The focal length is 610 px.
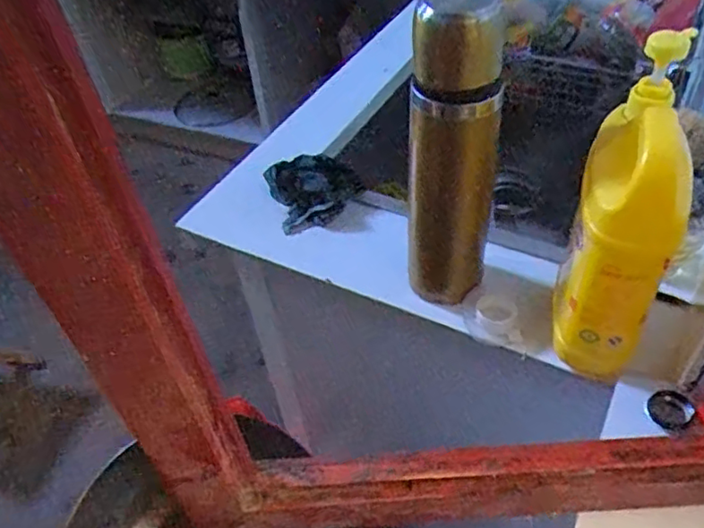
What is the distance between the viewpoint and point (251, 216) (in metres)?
0.76

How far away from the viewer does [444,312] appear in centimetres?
64.5

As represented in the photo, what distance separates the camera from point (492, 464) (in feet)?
1.39

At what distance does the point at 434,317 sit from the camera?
25.23 inches

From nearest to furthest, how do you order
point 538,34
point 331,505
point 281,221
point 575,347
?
point 331,505 → point 575,347 → point 281,221 → point 538,34

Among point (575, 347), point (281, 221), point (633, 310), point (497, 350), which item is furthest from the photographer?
point (281, 221)

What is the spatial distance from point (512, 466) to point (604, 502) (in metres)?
0.07

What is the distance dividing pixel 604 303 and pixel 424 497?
0.21 meters

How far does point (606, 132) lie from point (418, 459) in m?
0.30

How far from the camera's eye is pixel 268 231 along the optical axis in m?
0.75

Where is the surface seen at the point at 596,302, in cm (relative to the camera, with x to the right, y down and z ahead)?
(20.0, 3.1, 50.1)

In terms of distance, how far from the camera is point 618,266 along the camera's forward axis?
464mm

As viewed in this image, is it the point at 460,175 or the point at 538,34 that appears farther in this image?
the point at 538,34

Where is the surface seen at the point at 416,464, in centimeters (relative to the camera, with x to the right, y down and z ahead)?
(4.5, 14.0, 42.6)

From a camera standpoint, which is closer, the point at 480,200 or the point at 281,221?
the point at 480,200

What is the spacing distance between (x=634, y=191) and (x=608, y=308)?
117 mm

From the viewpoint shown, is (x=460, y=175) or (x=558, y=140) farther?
(x=558, y=140)

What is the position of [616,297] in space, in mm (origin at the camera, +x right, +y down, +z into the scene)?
(210, 27, 487)

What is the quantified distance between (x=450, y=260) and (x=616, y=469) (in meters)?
0.28

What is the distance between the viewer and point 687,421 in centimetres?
51.0

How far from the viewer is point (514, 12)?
1.05 meters

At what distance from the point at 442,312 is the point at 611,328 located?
0.18 metres

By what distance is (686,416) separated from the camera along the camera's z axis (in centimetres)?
51.2
